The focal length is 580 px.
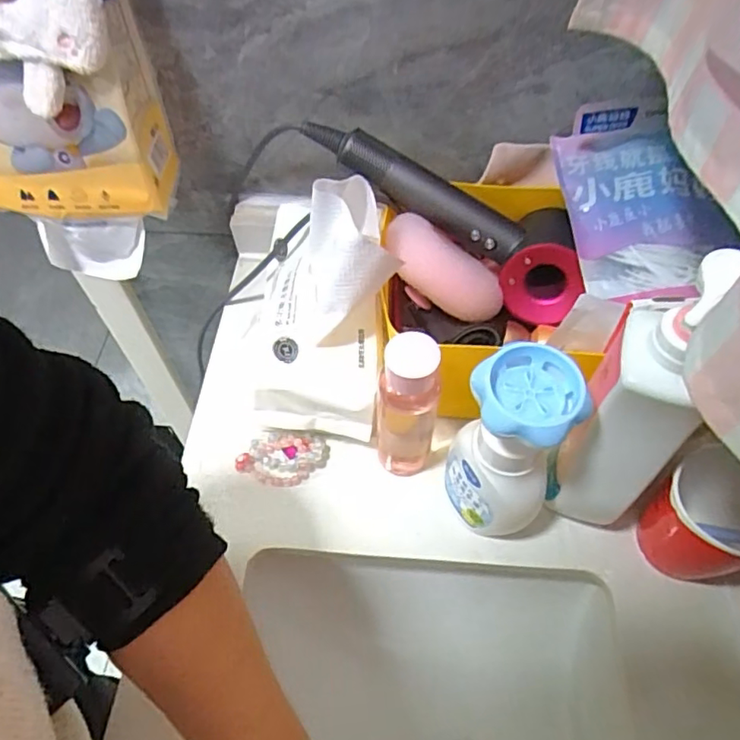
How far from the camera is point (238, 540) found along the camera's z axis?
486mm

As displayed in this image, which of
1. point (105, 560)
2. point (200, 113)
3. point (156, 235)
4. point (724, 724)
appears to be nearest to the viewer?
point (105, 560)

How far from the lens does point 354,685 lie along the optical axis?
54.2 centimetres

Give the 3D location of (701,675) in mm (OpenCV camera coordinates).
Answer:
(245, 225, 431)

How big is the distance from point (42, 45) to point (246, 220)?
234mm

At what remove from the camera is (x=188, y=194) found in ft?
2.108

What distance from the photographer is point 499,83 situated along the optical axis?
0.504m

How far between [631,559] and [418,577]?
7.14 inches

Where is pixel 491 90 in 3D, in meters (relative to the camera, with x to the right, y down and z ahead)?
(0.106, -0.244, 0.511)

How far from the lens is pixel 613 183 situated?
0.481 metres

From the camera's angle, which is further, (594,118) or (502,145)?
(502,145)

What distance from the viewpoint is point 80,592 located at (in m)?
0.287

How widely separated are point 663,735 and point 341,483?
30.5 cm

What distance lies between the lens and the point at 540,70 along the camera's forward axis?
495mm

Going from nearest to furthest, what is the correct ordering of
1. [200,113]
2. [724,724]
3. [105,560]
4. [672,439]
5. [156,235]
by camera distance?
[105,560]
[672,439]
[724,724]
[200,113]
[156,235]

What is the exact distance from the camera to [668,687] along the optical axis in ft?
1.428

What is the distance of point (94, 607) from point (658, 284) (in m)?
0.438

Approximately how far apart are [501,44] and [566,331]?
0.796 feet

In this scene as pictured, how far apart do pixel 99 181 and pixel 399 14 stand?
29.2 centimetres

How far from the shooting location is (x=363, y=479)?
0.523m

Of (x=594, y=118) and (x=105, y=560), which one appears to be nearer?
(x=105, y=560)

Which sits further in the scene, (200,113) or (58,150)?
(200,113)

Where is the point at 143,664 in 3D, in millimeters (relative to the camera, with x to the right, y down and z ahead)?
(-112, 145, 288)
